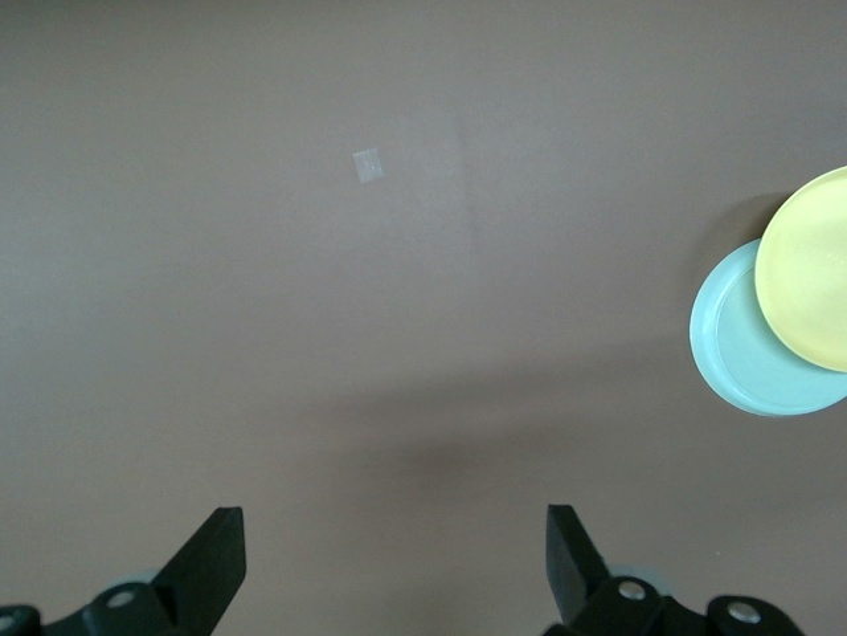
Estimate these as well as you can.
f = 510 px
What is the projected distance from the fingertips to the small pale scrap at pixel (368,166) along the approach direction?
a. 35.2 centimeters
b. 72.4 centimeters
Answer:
a.
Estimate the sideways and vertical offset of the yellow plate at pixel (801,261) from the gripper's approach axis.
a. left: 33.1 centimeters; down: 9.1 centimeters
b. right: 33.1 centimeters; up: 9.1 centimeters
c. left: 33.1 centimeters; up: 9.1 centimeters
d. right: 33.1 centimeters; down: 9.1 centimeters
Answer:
b.
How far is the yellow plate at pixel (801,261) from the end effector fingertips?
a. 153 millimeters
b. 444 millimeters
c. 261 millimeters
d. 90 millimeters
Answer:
b.
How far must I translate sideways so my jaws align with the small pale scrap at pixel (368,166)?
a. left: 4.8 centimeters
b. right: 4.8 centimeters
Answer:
a.
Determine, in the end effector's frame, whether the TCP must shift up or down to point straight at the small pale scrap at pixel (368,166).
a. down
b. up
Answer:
b.
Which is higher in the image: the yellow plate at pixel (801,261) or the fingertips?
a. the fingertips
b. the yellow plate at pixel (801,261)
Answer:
b.
